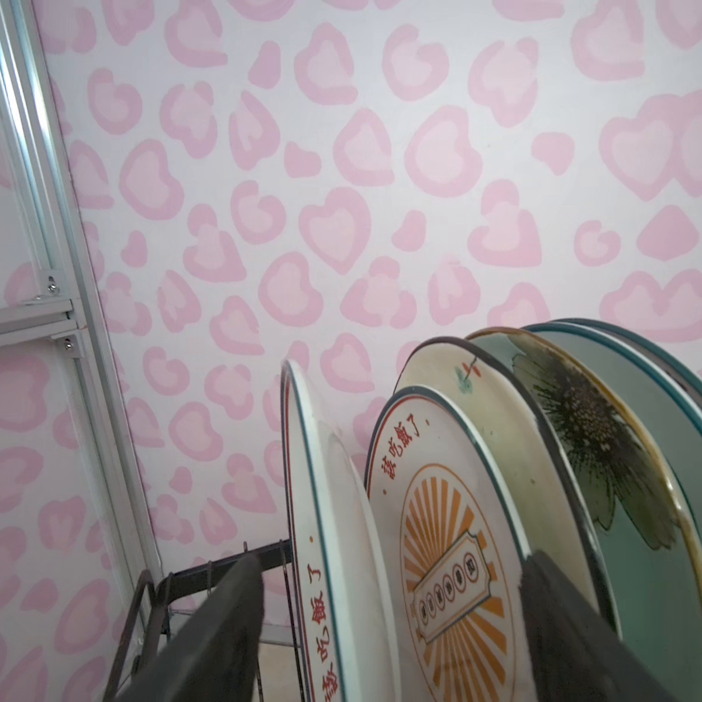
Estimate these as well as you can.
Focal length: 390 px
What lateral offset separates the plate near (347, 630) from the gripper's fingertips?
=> I'd say 1.0 centimeters left.
